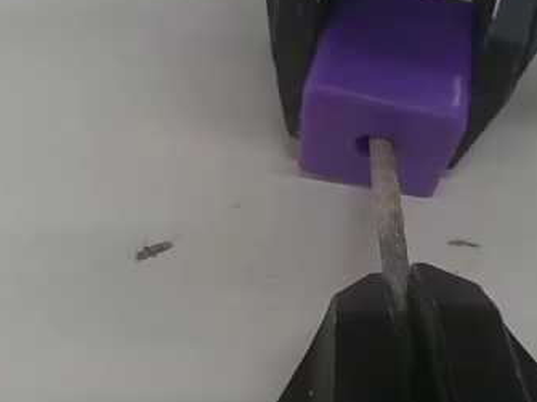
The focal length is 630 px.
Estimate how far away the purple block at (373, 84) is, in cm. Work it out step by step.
Physical size ≈ 2.8 cm
Edges: (310, 72), (468, 104)
Size in the image = √((468 - 310)² + (104 - 72)²) = 161 px
Distance from the camera = focal length · physical size / size in the image = 630 · 2.8 / 161 = 11.0 cm
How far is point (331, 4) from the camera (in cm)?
11.9
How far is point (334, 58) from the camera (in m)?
0.114
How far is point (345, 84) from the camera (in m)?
0.111
